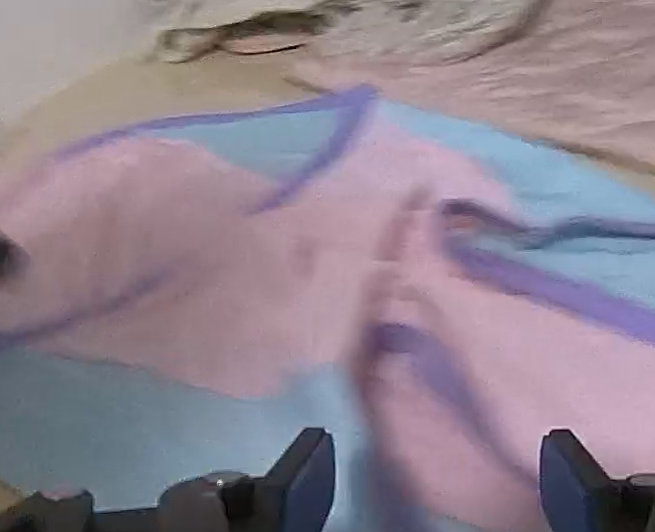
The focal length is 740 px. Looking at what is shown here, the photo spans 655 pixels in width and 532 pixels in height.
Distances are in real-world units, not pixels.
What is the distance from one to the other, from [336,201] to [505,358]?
0.456ft

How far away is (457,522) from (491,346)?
0.232 ft

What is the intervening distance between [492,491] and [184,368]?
12.5 cm

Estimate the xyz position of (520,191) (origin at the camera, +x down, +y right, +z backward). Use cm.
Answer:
(-3.3, 8.5, -32.2)

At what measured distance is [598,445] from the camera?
0.196 metres

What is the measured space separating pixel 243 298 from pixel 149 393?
0.057m

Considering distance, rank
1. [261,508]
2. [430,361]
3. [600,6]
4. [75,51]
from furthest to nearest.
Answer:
[75,51], [600,6], [430,361], [261,508]

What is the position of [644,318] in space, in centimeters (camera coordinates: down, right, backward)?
(1.8, 10.6, -23.6)

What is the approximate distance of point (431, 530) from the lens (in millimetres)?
186

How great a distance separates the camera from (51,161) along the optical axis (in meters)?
0.474

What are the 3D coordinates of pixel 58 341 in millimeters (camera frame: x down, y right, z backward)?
(31, -113, -298)

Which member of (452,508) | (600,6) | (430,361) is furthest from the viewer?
(600,6)

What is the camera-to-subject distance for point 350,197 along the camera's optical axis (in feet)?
1.141

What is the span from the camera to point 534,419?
20.8 centimetres

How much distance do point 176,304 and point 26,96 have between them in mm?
392

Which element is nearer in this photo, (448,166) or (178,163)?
(448,166)

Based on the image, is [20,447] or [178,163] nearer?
[20,447]

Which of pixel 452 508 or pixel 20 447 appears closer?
pixel 452 508

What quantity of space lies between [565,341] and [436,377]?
45 millimetres

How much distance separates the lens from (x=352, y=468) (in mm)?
210

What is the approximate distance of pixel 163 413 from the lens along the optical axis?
0.249m

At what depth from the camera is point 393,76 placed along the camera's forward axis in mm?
445

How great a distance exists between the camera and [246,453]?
8.89 inches
